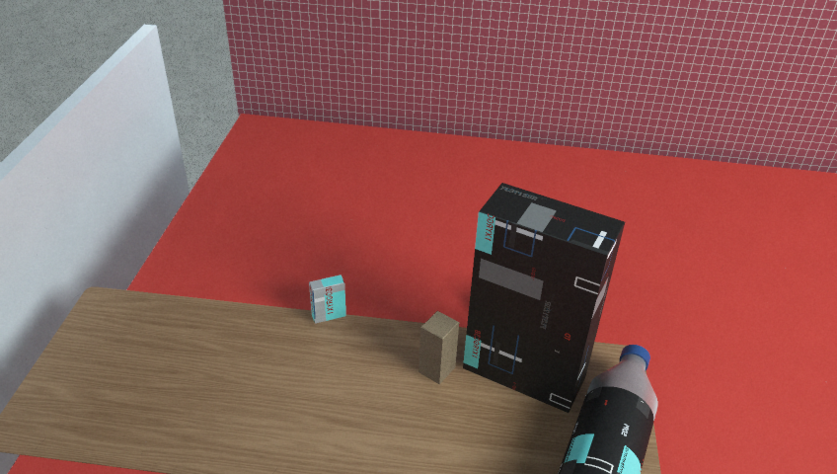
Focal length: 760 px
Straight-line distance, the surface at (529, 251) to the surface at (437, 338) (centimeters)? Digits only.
14.6
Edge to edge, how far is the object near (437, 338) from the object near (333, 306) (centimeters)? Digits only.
11.8
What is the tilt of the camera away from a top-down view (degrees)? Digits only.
51
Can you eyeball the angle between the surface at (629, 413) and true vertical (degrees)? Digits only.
74
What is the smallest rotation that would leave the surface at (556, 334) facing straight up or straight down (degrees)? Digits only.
90
